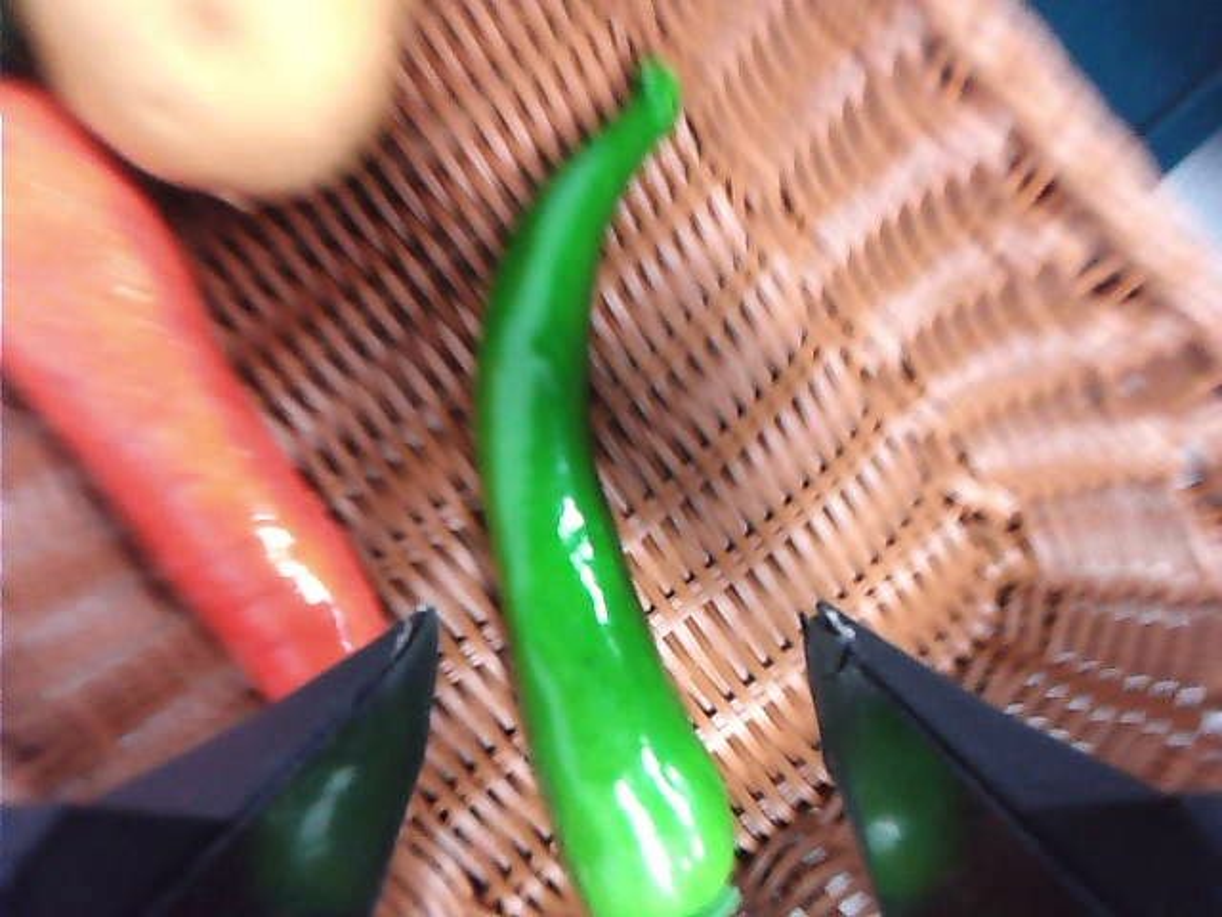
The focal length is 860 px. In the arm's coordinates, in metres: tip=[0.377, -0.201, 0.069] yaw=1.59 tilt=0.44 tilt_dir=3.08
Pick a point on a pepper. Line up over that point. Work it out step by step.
Pepper: at (571, 556)
Going straight down, the gripper lands at: (621, 622)
Gap right in the picture ≈ -0.009 m
Gap up in the picture ≈ 0.011 m
Picture right, in the arm's axes = (cos(yaw), sin(yaw)) = (cos(1.59), sin(1.59)) = (-0.019, 1.000)
Picture up, in the arm's axes = (-sin(yaw), cos(yaw)) = (-1.000, -0.019)
Move = gap right * picture right + gap up * picture up = -0.009 * (-0.019, 1.000) + 0.011 * (-1.000, -0.019) = (-0.011, -0.009) m
Target = tip + move = (0.377, -0.201) + (-0.011, -0.009) = (0.366, -0.210) m
Length of the move = sqrt((-0.011)^2 + (-0.009)^2) = 0.014 m
Lined up already (within 0.02 m)? 0.014 < 0.02, so yes
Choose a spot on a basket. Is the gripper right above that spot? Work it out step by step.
Basket: at (900, 325)
Going straight down, the gripper lands at: (621, 622)
Gap right in the picture ≈ 0.056 m
Gap up in the picture ≈ 0.056 m
Picture right, in the arm's axes = (cos(yaw), sin(yaw)) = (cos(1.59), sin(1.59)) = (-0.019, 1.000)
Picture up, in the arm's axes = (-sin(yaw), cos(yaw)) = (-1.000, -0.019)
Move = gap right * picture right + gap up * picture up = 0.056 * (-0.019, 1.000) + 0.056 * (-1.000, -0.019) = (-0.057, 0.055) m
Target = tip + move = (0.377, -0.201) + (-0.057, 0.055) = (0.320, -0.146) m
Length of the move = sqrt((-0.057)^2 + 0.055^2) = 0.079 m
Lined up (within 0.02 m)? 0.079 >= 0.02, so no
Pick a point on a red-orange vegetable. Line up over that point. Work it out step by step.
Red-orange vegetable: at (170, 421)
Going straight down, the gripper lands at: (621, 622)
Gap right in the picture ≈ -0.075 m
Gap up in the picture ≈ 0.035 m
Picture right, in the arm's axes = (cos(yaw), sin(yaw)) = (cos(1.59), sin(1.59)) = (-0.019, 1.000)
Picture up, in the arm's axes = (-sin(yaw), cos(yaw)) = (-1.000, -0.019)
Move = gap right * picture right + gap up * picture up = -0.075 * (-0.019, 1.000) + 0.035 * (-1.000, -0.019) = (-0.034, -0.076) m
Target = tip + move = (0.377, -0.201) + (-0.034, -0.076) = (0.343, -0.277) m
Length of the move = sqrt((-0.034)^2 + (-0.076)^2) = 0.083 m
Lined up already (within 0.02 m)? 0.083 >= 0.02, so no
